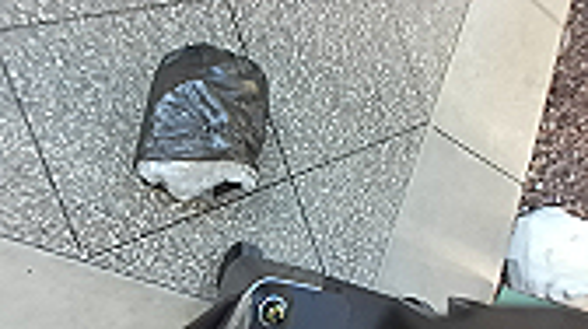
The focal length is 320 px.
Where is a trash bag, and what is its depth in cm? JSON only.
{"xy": [208, 113], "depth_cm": 69.8}
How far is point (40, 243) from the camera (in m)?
0.720
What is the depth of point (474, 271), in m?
1.202
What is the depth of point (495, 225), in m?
1.255
